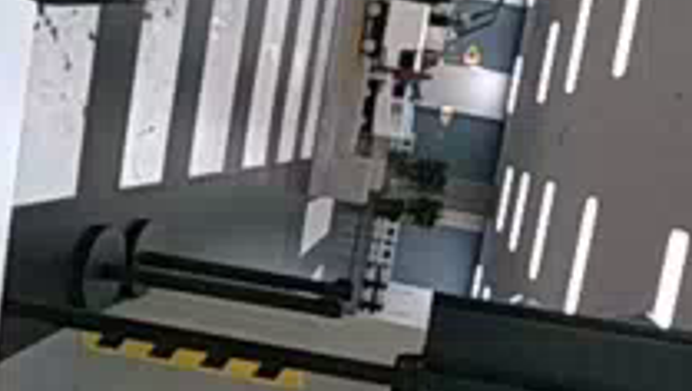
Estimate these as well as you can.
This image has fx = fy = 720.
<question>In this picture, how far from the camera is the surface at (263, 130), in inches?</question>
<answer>Roughly 183.7 in</answer>
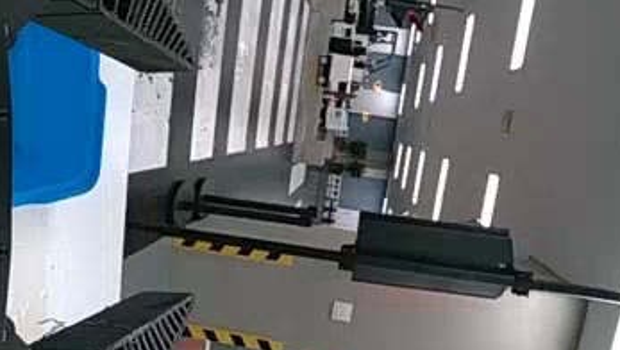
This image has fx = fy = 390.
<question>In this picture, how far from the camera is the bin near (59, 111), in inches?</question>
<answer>Roughly 16.7 in</answer>
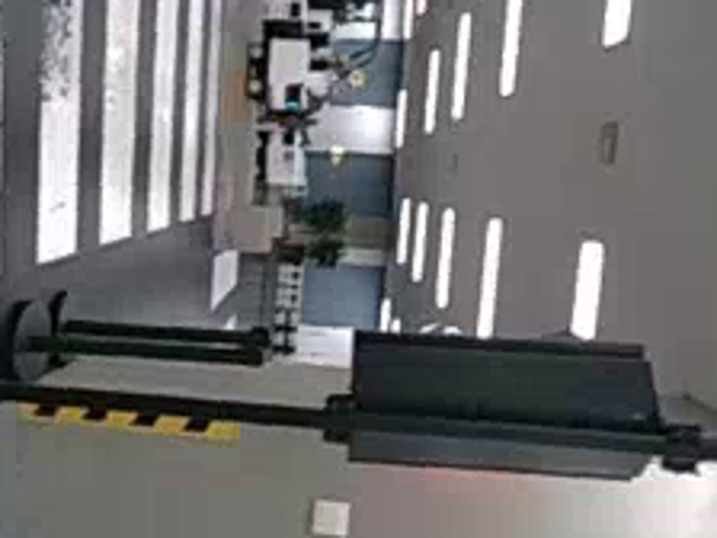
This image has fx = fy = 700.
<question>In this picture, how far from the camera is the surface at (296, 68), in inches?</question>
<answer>Roughly 307.7 in</answer>
